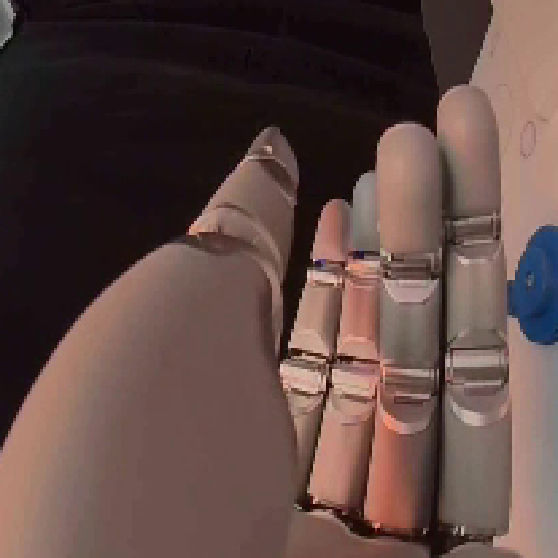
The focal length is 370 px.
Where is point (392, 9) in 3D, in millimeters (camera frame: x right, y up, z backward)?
(375, 685, -1049)

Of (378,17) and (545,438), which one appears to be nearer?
(545,438)

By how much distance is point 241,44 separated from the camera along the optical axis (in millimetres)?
1006

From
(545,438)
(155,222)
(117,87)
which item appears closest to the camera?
(545,438)

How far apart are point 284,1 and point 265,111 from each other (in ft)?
1.406

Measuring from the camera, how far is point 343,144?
0.839 m

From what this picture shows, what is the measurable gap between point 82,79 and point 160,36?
27.7 cm

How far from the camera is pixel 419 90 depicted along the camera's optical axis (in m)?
0.908

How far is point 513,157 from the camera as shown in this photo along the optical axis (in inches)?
10.90

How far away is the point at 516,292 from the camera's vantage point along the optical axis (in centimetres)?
23.2

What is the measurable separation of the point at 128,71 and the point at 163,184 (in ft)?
1.390

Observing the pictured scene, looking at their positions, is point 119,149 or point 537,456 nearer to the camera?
point 537,456

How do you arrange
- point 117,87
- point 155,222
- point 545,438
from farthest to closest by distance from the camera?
point 117,87 > point 155,222 > point 545,438

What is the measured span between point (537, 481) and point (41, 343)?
0.824m

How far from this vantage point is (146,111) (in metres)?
0.925

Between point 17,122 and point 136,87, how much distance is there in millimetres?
430

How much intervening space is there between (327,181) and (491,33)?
49.1 centimetres

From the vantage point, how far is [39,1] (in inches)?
47.93

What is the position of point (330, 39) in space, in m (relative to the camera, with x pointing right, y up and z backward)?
(0.158, 0.556, -0.994)

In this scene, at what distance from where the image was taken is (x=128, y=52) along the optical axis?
1045mm

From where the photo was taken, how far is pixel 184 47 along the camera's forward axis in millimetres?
1024

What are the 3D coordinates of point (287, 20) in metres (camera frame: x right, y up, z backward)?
(0.037, 0.635, -1.039)

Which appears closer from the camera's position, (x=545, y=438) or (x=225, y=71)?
(x=545, y=438)
